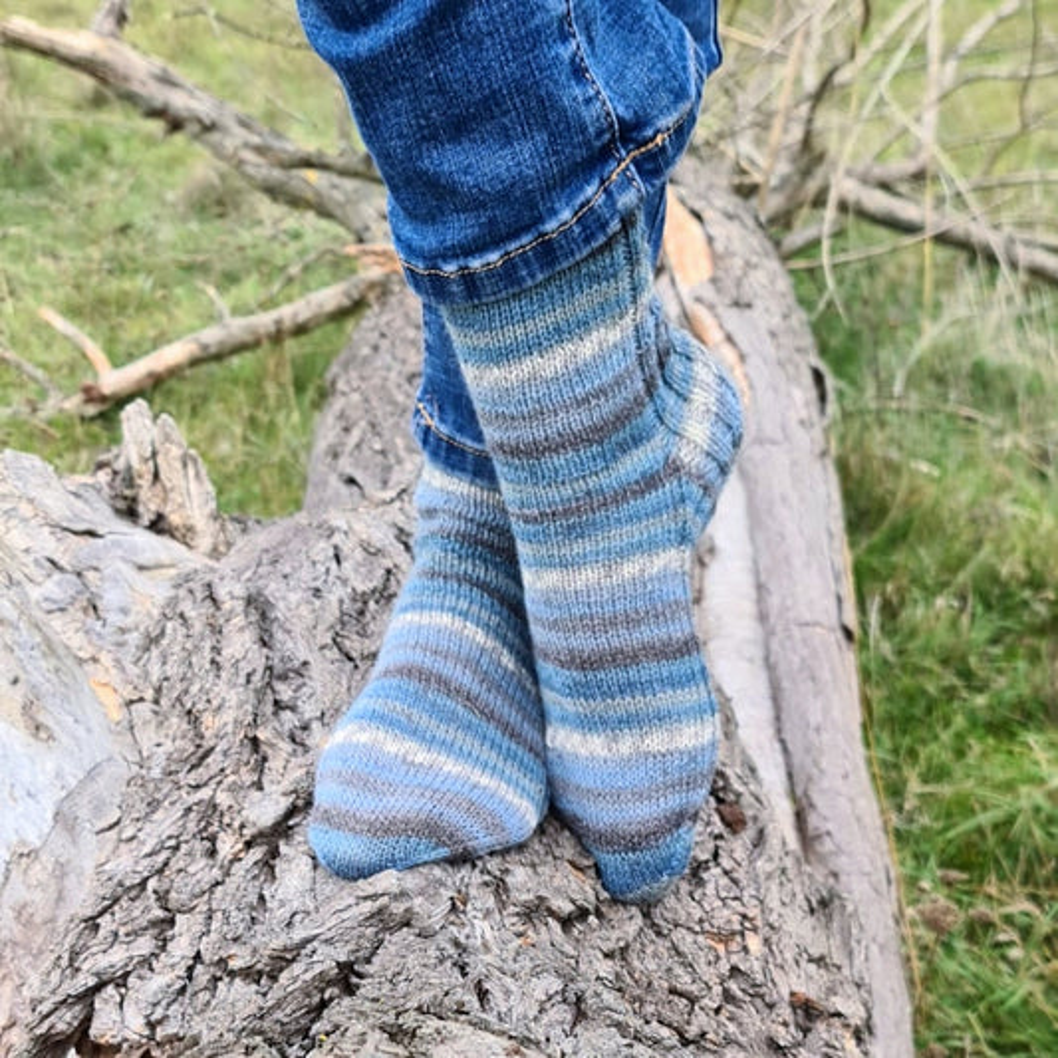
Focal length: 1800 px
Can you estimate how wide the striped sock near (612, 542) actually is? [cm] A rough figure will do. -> approximately 8 centimetres
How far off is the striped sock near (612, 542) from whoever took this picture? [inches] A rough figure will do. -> approximately 29 inches
